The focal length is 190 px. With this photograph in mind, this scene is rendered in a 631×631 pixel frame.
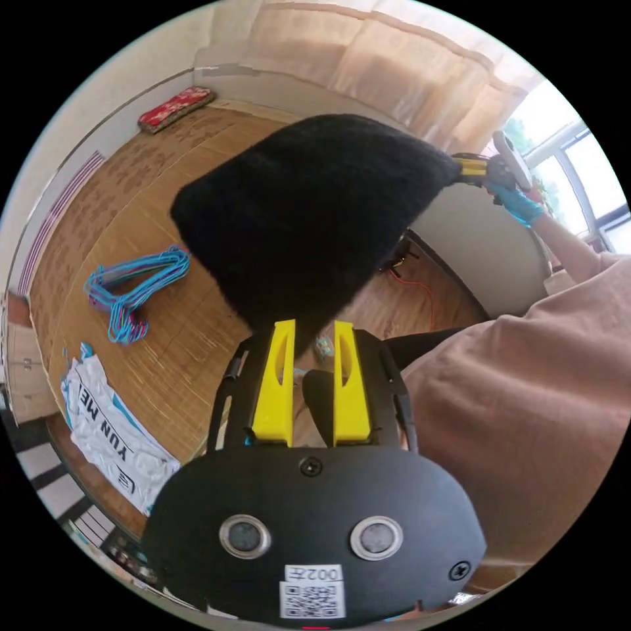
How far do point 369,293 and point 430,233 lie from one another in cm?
78.7

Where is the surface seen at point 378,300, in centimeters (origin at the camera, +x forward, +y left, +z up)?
(124.0, -41.3, 14.1)

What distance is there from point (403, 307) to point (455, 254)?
72.7cm

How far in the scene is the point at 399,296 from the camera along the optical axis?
1.292m

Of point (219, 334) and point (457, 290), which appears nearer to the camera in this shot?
point (219, 334)

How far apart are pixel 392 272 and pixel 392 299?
0.210 metres

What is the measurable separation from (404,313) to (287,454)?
139.8 cm

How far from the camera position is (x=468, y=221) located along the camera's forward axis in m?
1.019

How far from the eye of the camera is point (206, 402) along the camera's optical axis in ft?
1.573

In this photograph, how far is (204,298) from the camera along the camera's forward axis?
0.527 m

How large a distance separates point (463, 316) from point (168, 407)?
2.158 m

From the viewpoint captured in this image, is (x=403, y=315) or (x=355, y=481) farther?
(x=403, y=315)

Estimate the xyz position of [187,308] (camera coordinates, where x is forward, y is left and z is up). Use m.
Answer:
(0.509, 0.418, 0.038)

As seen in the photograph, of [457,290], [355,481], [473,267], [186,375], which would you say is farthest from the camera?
[457,290]

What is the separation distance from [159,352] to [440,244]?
1910mm

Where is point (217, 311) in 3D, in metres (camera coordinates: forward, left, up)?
(0.531, 0.316, 0.027)

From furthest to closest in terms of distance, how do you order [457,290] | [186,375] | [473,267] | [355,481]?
[457,290], [473,267], [186,375], [355,481]

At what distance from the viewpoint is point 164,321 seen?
0.484m

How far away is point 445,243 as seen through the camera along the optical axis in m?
1.268

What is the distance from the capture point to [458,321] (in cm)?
144.0

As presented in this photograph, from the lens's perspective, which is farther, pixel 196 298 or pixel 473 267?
pixel 473 267

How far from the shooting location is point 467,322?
1473mm

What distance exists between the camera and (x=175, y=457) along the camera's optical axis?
0.410 metres
